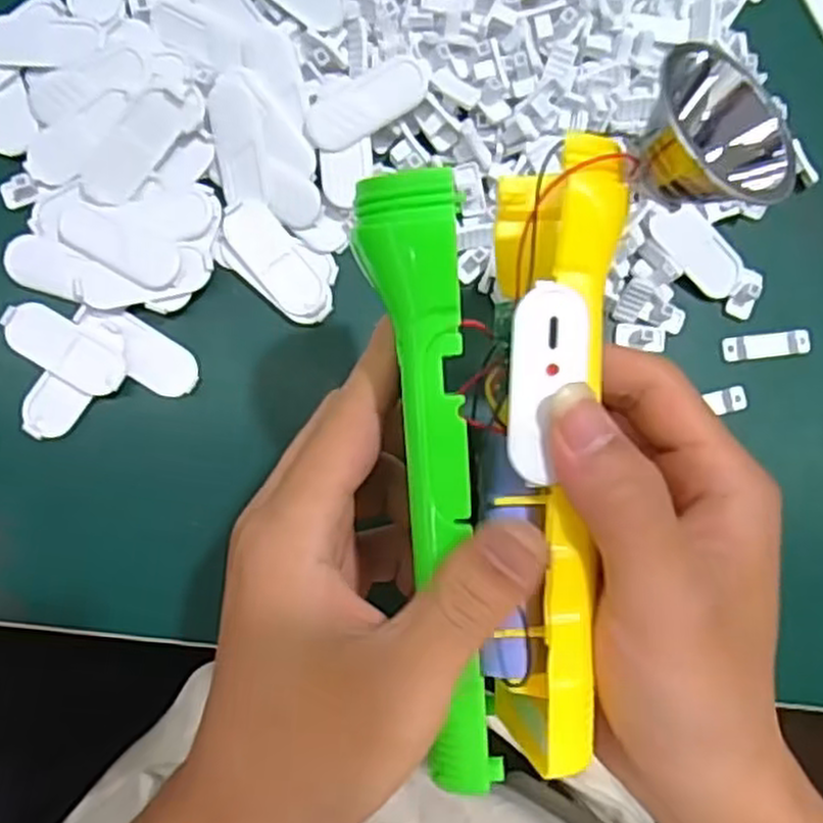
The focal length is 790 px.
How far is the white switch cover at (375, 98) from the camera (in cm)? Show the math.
Edge pixels: (307, 135), (429, 66)
Physical span ≈ 5.3 cm
Span in pixels = √((429 − 307)² + (135 − 66)²) = 140 px
Depth = focal length × physical span ÷ span in pixels = 790 × 5.3 ÷ 140 = 29.9 cm
